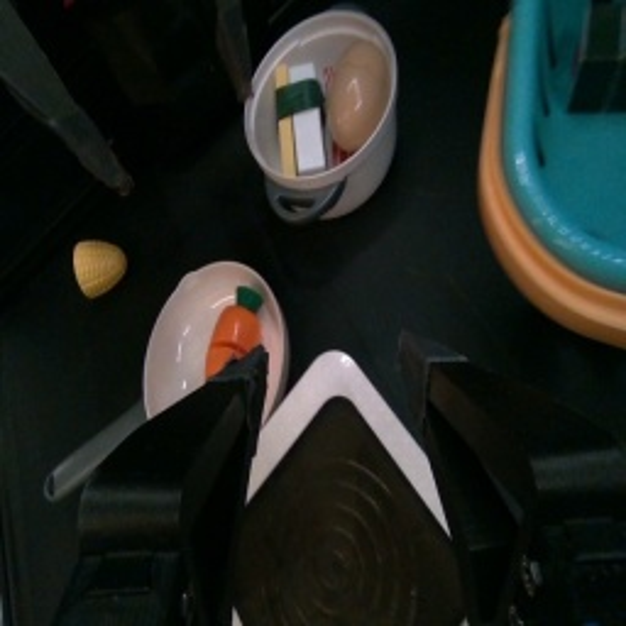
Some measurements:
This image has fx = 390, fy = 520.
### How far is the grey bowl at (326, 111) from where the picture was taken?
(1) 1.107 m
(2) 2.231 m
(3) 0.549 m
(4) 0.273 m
(4)

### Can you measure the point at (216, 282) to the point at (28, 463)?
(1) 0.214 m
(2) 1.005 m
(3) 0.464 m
(1)

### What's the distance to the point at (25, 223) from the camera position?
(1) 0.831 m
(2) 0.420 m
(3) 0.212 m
(2)

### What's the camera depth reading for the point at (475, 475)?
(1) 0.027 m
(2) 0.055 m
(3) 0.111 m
(3)

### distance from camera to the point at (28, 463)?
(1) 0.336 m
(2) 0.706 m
(1)

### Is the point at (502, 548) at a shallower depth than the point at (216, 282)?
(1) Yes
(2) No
(1)

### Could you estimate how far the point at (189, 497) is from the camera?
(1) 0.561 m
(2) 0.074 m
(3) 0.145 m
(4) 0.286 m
(2)

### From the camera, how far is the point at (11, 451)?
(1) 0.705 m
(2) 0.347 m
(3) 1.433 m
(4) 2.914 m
(2)

